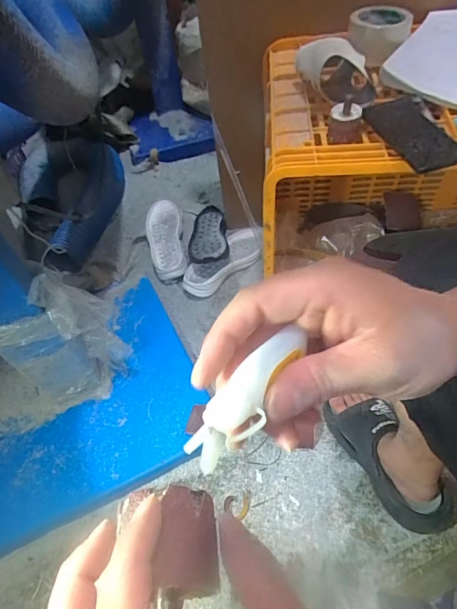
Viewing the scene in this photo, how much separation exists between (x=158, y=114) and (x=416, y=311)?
1.542 metres

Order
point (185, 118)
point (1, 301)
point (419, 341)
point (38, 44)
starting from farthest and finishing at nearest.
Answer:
point (185, 118) → point (1, 301) → point (38, 44) → point (419, 341)

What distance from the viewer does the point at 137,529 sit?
145mm

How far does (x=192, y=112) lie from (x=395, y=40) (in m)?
0.942

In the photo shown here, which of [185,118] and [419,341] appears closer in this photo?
[419,341]

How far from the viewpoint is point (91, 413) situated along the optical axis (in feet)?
2.699

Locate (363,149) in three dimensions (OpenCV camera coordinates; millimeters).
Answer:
(187, -215, 578)

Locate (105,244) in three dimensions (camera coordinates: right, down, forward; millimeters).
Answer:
(-375, -178, 1203)

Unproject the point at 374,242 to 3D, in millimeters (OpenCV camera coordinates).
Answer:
(312, -130, 877)

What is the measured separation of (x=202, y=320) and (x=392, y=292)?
841 millimetres

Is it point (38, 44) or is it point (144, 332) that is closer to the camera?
point (38, 44)

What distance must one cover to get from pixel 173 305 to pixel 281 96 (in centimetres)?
53.9

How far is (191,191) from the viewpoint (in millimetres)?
1326

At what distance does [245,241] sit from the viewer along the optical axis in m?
1.124

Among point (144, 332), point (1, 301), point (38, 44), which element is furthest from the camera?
point (144, 332)

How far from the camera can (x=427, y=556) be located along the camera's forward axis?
2.145 feet

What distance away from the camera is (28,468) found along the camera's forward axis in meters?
0.762

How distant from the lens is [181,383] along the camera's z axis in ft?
2.772

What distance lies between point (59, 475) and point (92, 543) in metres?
0.690

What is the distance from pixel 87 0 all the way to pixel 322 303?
4.595 ft

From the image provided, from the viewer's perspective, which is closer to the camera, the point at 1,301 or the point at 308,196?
the point at 1,301

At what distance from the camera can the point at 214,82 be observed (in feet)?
2.838

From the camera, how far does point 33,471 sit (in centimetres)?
75.8
